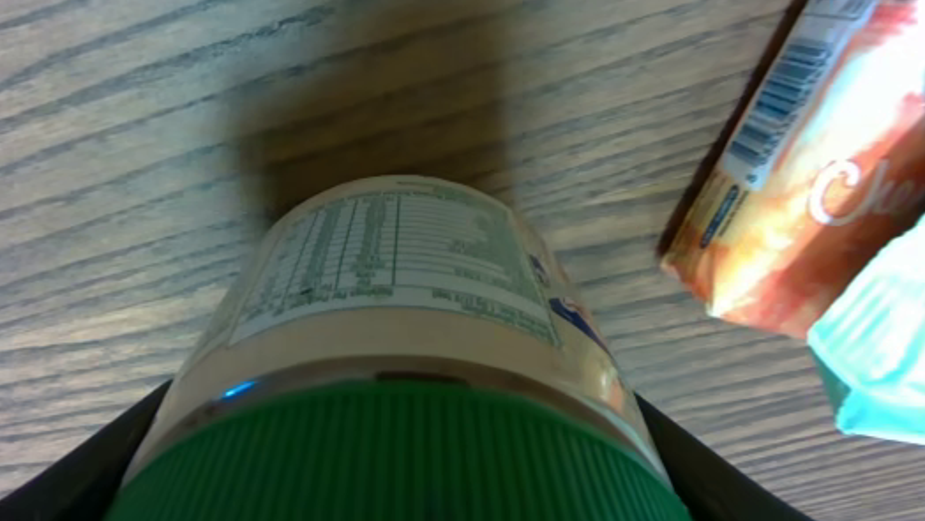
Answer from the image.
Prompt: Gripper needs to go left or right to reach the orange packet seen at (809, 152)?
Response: right

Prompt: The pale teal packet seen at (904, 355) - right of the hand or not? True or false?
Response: true

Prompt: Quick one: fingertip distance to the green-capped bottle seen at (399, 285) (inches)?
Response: 1.2

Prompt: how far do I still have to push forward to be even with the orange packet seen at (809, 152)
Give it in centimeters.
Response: 3.1

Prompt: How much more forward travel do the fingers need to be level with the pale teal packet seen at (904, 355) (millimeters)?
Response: 10

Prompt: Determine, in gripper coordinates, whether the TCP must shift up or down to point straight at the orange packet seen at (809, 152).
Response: up

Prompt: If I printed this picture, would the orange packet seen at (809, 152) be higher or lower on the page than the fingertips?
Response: higher

